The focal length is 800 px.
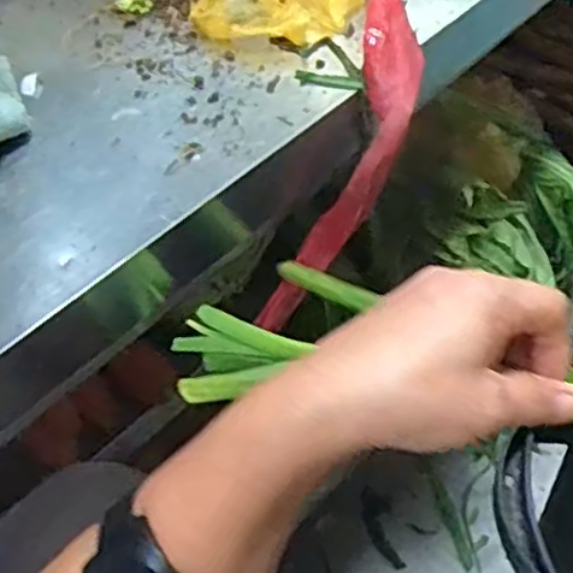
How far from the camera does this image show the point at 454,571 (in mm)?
1121

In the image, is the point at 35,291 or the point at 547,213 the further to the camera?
the point at 547,213

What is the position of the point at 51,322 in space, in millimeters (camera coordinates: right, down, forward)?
(-123, 18, 415)

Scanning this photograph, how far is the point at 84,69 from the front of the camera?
1.740ft

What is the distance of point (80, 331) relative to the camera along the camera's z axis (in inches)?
17.19

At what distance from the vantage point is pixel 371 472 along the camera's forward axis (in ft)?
3.874

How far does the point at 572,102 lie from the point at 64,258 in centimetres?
66.9

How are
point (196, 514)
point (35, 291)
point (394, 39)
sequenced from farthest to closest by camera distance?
point (394, 39)
point (35, 291)
point (196, 514)

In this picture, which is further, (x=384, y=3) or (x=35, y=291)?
(x=384, y=3)

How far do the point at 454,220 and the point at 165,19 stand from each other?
328 mm

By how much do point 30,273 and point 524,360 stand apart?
0.257 metres

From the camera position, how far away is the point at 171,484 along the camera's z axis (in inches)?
13.69

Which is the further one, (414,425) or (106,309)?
(106,309)

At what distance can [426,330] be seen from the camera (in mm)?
333

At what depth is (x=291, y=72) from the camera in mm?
519

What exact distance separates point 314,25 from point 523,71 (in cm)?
42.5

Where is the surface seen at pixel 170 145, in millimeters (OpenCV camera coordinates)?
(-71, -87, 480)

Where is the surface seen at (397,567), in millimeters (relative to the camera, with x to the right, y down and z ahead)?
(147, 372, 1129)

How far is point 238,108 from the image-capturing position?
19.67 inches

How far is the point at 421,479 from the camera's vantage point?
1177mm

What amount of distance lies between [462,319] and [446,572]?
2.874 feet

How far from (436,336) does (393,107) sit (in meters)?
0.205

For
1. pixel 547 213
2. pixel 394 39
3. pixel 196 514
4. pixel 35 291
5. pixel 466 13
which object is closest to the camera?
pixel 196 514
